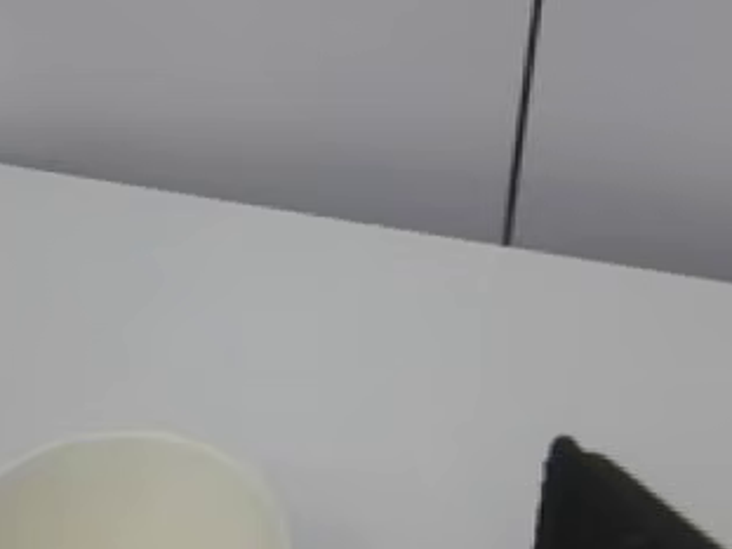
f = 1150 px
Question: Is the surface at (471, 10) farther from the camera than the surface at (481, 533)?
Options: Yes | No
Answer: Yes

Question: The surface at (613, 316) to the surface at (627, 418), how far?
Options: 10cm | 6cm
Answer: 6cm

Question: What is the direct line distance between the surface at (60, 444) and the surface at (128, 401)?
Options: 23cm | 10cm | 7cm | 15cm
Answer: 15cm

